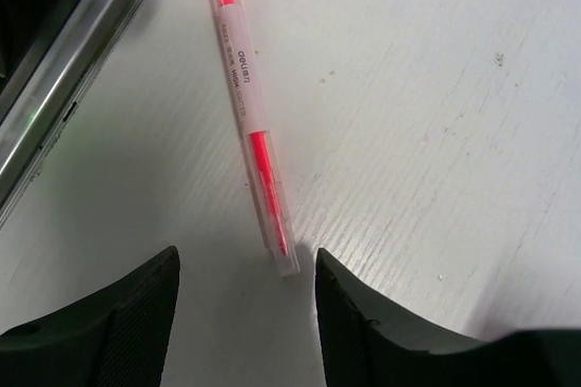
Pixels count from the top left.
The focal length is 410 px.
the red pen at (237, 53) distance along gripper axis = 6 centimetres
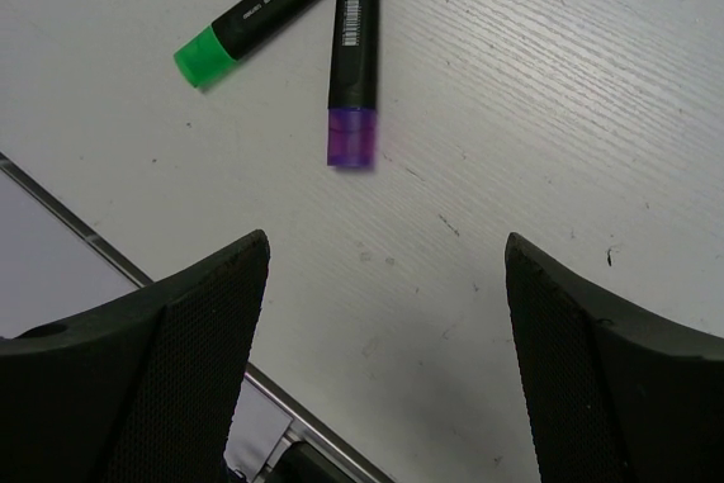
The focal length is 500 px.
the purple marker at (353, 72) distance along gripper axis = 14 centimetres
